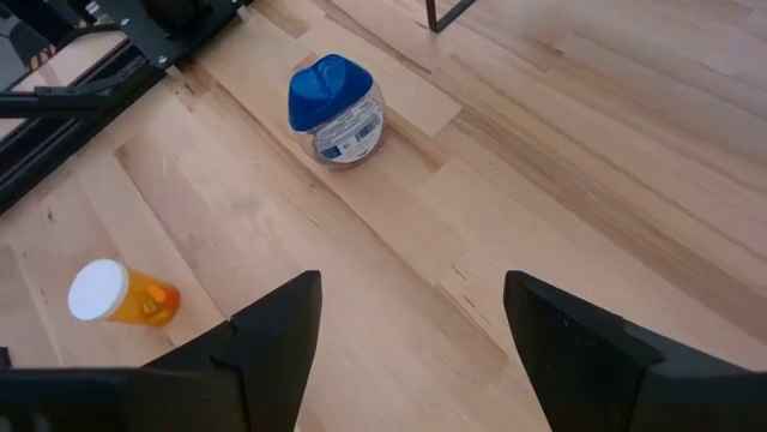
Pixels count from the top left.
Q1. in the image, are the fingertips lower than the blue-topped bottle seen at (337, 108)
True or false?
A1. true

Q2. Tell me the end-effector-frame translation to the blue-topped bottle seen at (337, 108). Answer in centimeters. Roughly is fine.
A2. left by 4 centimeters, up by 3 centimeters and forward by 19 centimeters

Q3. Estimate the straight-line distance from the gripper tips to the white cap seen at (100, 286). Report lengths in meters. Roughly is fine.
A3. about 0.27 meters

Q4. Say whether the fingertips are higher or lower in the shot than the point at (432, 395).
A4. higher

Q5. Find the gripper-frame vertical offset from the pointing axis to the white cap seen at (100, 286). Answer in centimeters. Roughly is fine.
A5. down by 9 centimeters

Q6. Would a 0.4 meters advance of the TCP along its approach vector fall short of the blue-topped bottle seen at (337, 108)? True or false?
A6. false

